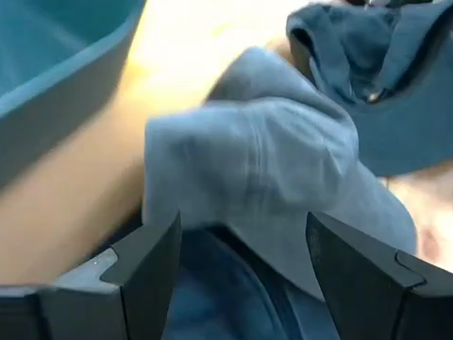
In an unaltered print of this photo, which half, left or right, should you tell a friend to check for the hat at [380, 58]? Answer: right
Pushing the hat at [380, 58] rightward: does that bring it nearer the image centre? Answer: no
